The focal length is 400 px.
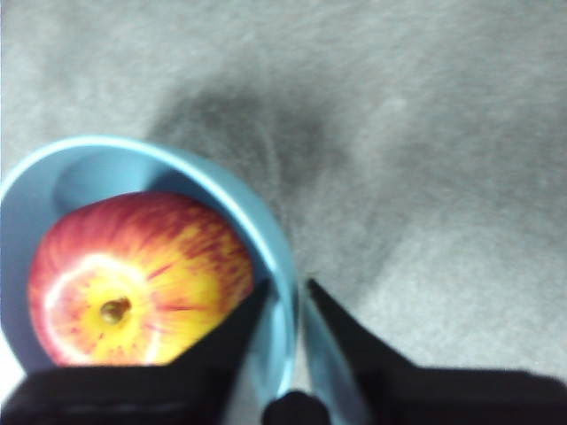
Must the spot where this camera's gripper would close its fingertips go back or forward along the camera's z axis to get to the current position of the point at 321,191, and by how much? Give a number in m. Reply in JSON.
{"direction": "forward", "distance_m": 0.032}

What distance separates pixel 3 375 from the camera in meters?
0.251

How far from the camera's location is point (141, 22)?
6.66 inches

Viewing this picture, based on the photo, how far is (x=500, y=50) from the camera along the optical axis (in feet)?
0.447

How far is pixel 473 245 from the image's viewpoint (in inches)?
6.08

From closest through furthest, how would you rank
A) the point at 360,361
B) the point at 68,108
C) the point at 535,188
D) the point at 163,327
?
the point at 360,361 < the point at 163,327 < the point at 535,188 < the point at 68,108

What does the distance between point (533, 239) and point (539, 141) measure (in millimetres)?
36

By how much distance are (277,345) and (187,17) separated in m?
0.133

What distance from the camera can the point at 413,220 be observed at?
158 millimetres

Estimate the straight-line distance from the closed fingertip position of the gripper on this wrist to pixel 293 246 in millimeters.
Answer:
43

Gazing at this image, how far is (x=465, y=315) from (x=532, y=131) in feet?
0.245

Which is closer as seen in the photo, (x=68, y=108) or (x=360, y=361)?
(x=360, y=361)

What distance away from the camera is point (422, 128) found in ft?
0.489

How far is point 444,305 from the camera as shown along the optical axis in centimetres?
16.3

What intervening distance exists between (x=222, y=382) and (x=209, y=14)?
144 mm

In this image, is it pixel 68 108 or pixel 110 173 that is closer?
pixel 110 173

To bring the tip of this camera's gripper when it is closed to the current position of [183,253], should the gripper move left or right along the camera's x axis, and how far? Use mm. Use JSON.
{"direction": "left", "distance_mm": 34}

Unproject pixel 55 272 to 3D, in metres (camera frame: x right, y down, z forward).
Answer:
(-0.075, 0.020, 0.129)

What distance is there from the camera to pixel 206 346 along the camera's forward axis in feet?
0.281

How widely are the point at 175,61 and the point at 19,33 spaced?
0.274 feet

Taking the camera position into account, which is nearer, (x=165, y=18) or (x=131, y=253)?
(x=131, y=253)

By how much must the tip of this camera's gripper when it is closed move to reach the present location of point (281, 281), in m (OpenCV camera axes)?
(-0.003, -0.005, -0.017)

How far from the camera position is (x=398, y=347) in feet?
0.569

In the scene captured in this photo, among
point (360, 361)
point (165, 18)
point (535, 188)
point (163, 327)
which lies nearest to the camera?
point (360, 361)

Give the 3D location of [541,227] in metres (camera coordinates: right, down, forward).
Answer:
(0.092, 0.006, 0.146)

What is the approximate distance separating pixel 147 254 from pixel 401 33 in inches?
4.54

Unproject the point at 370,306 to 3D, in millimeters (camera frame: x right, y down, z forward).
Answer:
(35, 41, 172)
